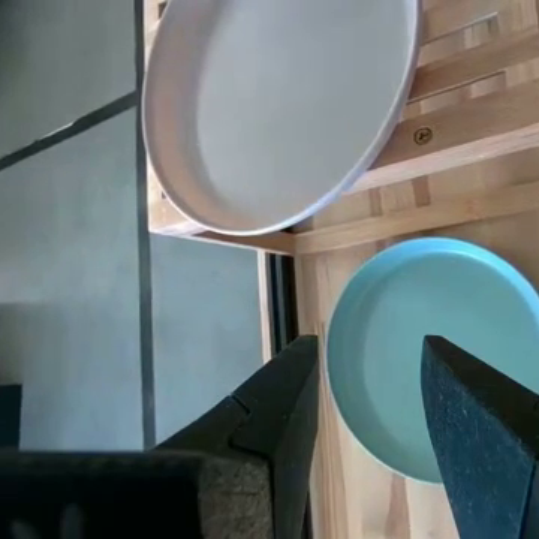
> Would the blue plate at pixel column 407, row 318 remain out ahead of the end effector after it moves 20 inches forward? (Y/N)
N
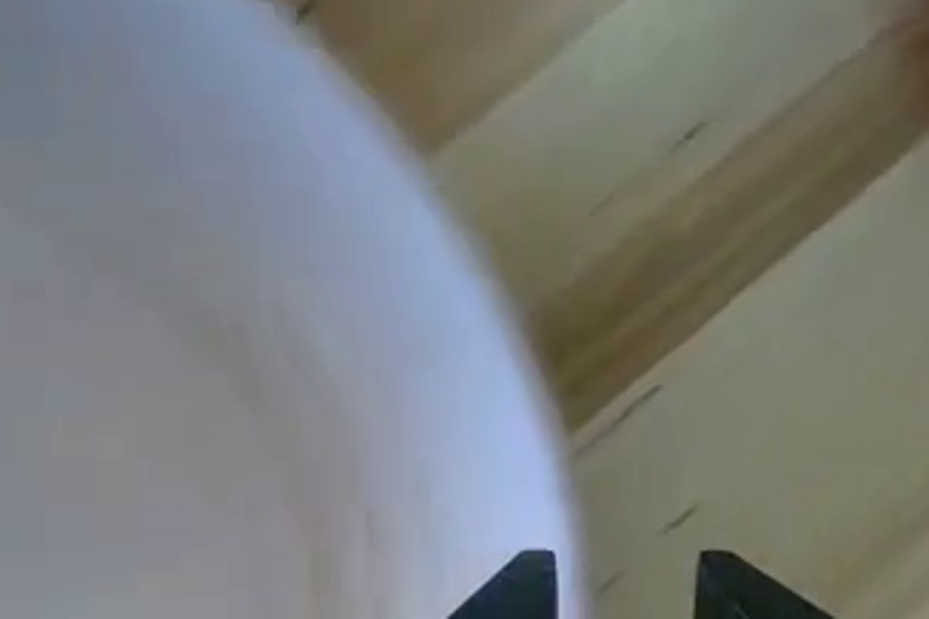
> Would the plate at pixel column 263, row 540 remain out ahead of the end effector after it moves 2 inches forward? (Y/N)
N
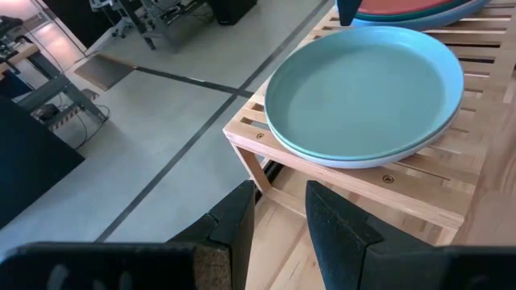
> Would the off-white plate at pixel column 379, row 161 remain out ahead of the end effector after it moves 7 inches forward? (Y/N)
N
